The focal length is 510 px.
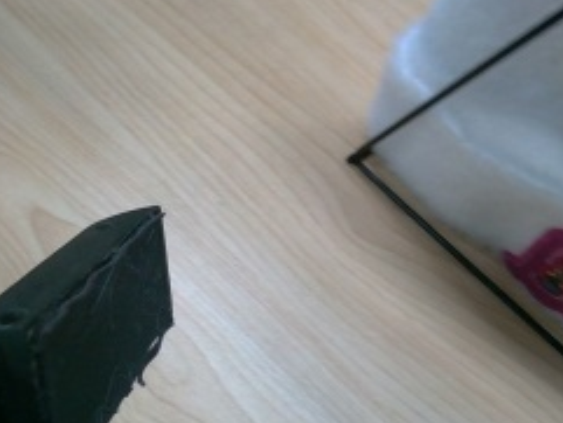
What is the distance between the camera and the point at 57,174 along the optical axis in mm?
241

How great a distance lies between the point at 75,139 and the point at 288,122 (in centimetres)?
10.2

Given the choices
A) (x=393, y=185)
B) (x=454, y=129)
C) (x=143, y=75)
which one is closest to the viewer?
(x=454, y=129)

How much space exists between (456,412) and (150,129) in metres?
0.188

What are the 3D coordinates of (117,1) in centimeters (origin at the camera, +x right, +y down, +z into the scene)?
(-9.8, -12.8, 31.9)

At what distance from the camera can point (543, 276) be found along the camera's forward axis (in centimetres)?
19.2

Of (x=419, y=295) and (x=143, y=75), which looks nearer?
(x=419, y=295)

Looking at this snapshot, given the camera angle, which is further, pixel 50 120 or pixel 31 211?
pixel 50 120

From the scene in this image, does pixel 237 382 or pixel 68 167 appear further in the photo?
pixel 68 167

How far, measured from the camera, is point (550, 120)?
0.164 meters

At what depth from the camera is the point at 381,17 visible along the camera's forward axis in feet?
1.071

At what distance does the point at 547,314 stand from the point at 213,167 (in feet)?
0.540

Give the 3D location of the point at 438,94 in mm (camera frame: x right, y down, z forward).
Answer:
(60, -45, 187)

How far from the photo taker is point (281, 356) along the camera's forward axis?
0.640ft

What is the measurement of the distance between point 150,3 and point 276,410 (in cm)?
25.3

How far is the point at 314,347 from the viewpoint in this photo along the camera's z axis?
19.7 cm

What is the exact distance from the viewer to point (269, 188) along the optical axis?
24.1cm

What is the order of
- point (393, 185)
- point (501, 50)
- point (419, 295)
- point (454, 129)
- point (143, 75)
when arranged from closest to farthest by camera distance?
point (501, 50)
point (454, 129)
point (419, 295)
point (393, 185)
point (143, 75)

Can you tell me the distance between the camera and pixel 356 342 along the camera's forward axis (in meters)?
0.198

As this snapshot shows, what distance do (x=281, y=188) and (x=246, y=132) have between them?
0.039 metres

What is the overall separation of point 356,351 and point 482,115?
10.2 cm

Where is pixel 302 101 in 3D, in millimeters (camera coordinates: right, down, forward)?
(12, -60, 276)

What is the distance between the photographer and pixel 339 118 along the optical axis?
0.887ft
